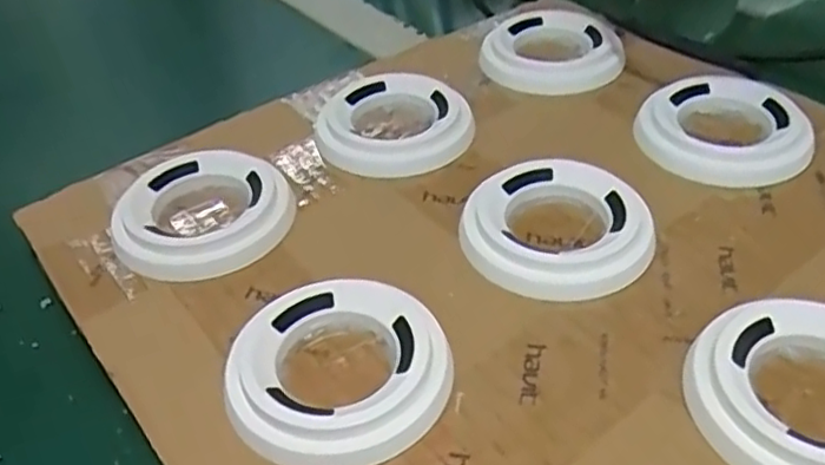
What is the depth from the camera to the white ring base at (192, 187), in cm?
30.2
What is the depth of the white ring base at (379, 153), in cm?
34.7
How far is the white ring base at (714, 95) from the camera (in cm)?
33.1
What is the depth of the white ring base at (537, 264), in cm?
28.7
